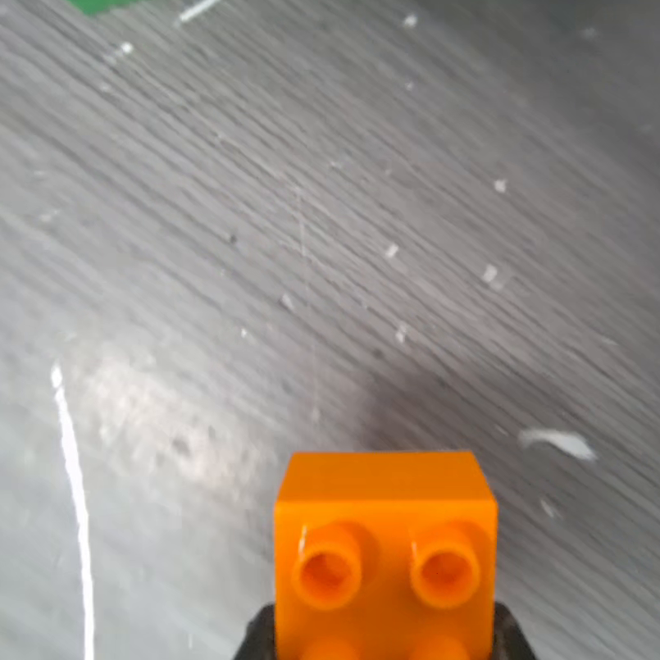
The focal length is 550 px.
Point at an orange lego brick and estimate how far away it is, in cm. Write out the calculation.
Position in the image: (382, 519)
Endpoints: (275, 628), (492, 628)
Span in the image = 492 - 275 = 217 px
Physical span ≈ 3.0 cm
Distance from the camera = focal length * physical span / span in the image = 550 * 3.0 / 217 = 7.6 cm
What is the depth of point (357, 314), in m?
0.112
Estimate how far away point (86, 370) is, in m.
0.112
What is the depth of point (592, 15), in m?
0.107
